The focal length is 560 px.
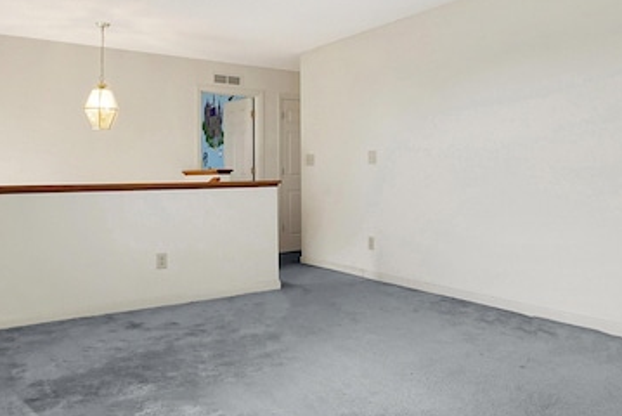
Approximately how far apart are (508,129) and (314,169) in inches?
108

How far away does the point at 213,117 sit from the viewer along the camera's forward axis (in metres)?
7.94

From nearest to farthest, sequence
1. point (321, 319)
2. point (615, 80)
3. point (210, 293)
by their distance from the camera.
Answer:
point (615, 80) → point (321, 319) → point (210, 293)

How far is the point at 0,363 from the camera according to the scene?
11.0 feet

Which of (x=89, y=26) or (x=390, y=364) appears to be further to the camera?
(x=89, y=26)

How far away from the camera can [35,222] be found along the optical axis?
427cm

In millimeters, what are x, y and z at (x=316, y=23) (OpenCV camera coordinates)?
(62, -1744, 5224)

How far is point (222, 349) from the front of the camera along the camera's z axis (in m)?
3.45

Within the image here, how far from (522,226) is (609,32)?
4.83 ft

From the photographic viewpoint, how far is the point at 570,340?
3319 mm

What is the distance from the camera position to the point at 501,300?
4.19 m

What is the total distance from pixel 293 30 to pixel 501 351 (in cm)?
367

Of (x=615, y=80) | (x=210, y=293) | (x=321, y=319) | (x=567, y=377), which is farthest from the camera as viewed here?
(x=210, y=293)

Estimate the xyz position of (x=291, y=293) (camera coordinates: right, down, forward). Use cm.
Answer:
(-14, 73, 498)

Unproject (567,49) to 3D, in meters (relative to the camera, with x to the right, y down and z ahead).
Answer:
(1.77, -1.09, 3.61)

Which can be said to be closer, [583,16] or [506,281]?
[583,16]

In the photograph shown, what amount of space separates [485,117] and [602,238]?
4.32ft

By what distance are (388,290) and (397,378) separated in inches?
86.0

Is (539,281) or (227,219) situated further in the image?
(227,219)

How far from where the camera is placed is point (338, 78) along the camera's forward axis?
5936 millimetres

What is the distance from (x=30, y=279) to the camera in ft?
13.9

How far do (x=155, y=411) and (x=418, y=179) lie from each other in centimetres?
310

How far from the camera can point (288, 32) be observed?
18.2ft
